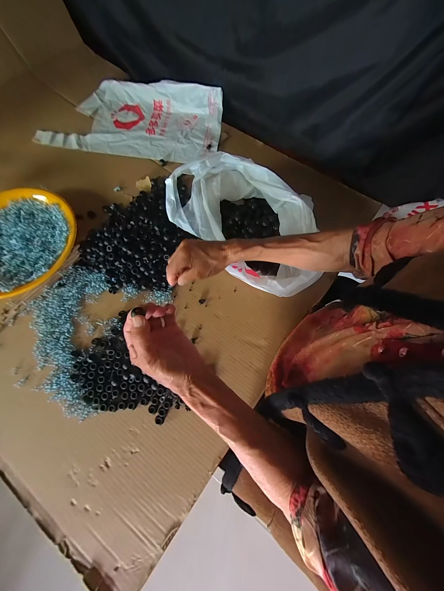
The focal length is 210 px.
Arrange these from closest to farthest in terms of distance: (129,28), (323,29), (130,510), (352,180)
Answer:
(130,510), (323,29), (352,180), (129,28)

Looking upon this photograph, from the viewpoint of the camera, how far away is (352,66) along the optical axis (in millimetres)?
382

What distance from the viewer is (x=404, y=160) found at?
0.40 m

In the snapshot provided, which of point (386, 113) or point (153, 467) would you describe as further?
point (386, 113)

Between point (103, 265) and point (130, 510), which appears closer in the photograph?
point (130, 510)

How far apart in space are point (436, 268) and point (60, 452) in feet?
1.79

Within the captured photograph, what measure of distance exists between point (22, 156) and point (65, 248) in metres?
0.36

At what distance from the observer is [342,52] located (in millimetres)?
375

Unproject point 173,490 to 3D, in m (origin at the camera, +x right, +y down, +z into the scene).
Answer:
(-0.076, 0.302, 0.325)

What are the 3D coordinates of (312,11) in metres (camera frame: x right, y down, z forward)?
(0.154, -0.485, 0.359)

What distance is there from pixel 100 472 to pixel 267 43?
838 millimetres

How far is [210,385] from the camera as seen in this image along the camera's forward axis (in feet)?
0.88

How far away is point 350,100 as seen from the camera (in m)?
0.40

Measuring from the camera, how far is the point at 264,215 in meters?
0.46

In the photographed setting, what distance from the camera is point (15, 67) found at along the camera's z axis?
1.974 feet

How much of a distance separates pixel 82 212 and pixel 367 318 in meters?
0.58

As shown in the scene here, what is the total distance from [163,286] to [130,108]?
0.55m

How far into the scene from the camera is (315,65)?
40.6 cm

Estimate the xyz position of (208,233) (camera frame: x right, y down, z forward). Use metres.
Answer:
(-0.028, -0.125, 0.427)

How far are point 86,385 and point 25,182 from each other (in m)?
0.51

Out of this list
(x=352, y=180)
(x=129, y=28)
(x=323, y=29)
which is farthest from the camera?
(x=129, y=28)

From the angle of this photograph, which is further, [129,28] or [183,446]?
[129,28]

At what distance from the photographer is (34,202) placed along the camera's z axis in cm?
45.5
